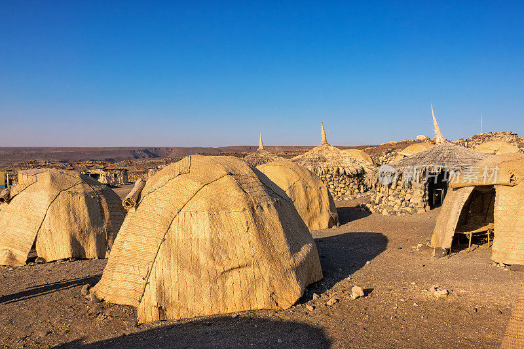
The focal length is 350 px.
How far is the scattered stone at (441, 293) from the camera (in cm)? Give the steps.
Edges: (433, 294), (448, 293)
True span ≈ 25.4 cm
Span in the image = √((448 − 433)² + (294 − 293)²) = 15 px
Depth = focal length × true span / span in the image = 350 × 25.4 / 15 = 592.7 cm
